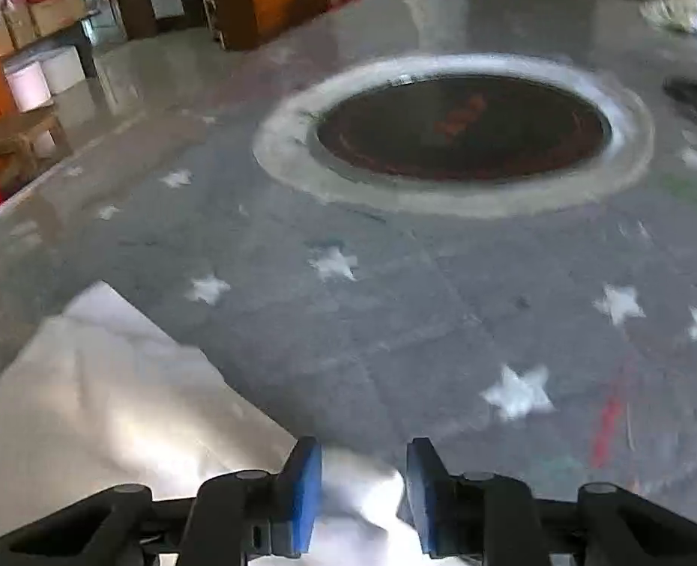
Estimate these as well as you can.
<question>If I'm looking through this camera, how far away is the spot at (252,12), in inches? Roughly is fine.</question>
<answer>about 121 inches</answer>
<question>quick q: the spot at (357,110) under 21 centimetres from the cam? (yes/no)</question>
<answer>no</answer>
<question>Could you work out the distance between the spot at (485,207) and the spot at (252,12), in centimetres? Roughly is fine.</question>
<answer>about 326 centimetres</answer>
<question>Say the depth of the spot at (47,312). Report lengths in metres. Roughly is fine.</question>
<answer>about 0.30 metres</answer>
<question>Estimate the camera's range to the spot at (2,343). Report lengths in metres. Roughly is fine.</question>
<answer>about 0.28 metres</answer>
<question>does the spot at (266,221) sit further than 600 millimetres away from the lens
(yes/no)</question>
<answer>no</answer>
